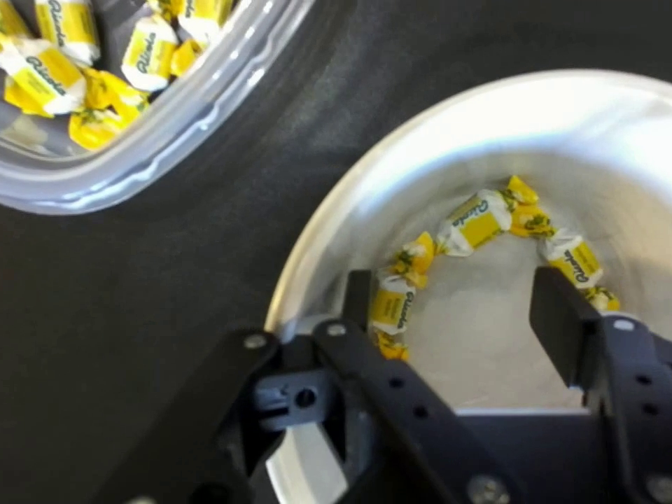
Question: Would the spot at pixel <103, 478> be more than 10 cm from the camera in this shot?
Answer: yes

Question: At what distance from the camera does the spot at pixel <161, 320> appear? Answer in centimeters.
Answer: around 21 cm

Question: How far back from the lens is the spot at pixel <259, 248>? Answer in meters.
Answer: around 0.21 m

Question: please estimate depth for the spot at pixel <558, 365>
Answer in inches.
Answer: around 6 in

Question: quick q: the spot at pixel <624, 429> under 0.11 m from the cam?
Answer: yes

